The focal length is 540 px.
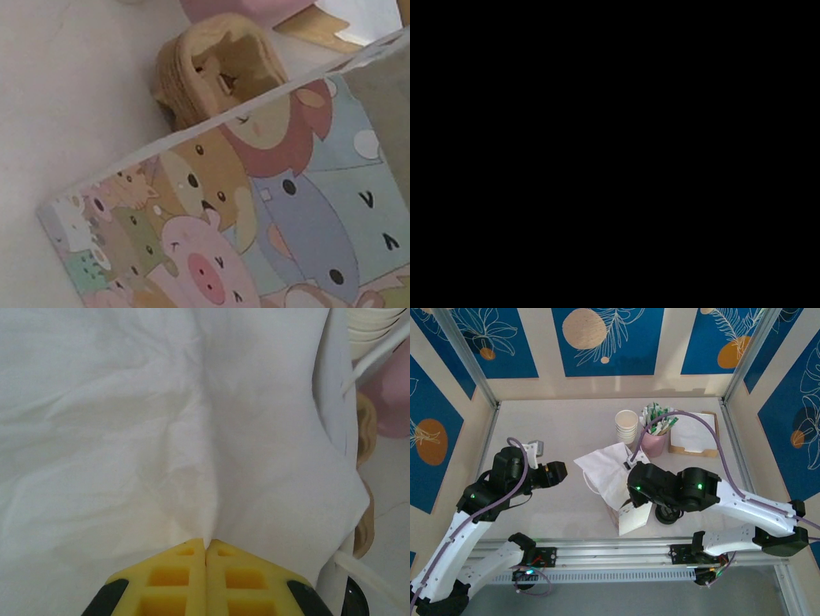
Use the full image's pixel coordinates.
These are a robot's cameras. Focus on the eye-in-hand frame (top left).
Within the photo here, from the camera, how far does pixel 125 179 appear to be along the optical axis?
10.86 inches

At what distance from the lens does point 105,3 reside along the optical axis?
1.514ft

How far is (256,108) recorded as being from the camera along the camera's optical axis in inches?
7.82

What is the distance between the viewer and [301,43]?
62.5cm

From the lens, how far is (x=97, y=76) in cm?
43.7

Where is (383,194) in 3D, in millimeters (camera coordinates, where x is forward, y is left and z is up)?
(179, -56, -13)

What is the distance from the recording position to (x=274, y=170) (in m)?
0.204

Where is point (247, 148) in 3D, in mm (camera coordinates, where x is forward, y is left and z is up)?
(208, -16, 2)

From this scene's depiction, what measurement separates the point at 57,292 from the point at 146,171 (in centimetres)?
16.0

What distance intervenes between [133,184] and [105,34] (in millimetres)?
221

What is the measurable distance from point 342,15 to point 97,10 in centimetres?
28.3

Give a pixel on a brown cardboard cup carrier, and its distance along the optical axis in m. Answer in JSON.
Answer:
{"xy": [223, 70], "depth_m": 0.478}

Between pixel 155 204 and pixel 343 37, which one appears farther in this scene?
pixel 343 37

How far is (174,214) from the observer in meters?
0.259

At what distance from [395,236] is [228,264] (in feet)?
0.275

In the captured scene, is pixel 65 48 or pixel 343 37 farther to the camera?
pixel 343 37

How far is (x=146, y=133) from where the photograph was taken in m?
0.454

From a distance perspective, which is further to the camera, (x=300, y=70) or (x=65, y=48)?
(x=300, y=70)
